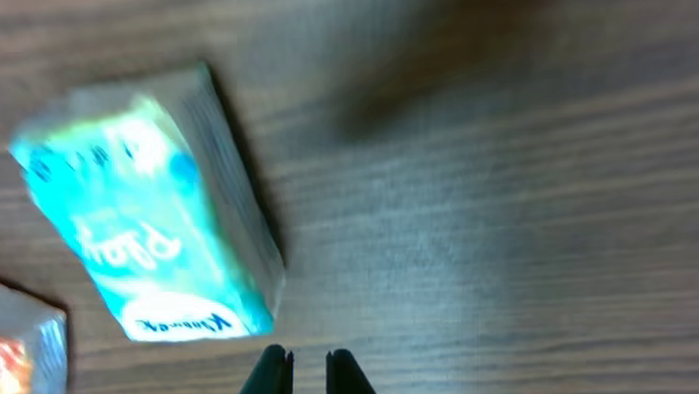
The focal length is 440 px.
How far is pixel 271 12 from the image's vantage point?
0.102 metres

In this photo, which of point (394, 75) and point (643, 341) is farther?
point (643, 341)

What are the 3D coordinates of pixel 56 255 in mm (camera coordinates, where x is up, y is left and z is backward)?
(-22, 111, -158)

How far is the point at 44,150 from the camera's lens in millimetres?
93

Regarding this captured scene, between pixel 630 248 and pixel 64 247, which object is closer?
pixel 630 248

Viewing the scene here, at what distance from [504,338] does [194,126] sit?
0.119m

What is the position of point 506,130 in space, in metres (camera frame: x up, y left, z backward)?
(0.016, -0.038, -0.111)

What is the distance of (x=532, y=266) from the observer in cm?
13.2

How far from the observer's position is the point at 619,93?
103mm

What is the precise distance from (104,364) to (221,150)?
14.7cm

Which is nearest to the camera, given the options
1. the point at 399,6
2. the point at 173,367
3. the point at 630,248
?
the point at 399,6

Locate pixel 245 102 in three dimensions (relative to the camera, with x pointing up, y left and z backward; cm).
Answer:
(2.5, 2.7, -11.5)

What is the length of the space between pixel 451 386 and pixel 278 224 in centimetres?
9.2

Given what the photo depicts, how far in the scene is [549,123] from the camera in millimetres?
108

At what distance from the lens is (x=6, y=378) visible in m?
0.159

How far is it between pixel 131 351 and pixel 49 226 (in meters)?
0.067

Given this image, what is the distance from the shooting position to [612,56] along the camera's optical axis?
0.099 metres

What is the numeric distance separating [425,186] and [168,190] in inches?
2.60

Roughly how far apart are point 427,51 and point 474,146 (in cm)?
2.7

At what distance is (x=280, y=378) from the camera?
0.076 metres

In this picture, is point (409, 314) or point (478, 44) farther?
point (409, 314)

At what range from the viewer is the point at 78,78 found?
0.118m

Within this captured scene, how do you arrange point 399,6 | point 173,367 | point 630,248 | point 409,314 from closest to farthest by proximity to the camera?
point 399,6, point 630,248, point 409,314, point 173,367
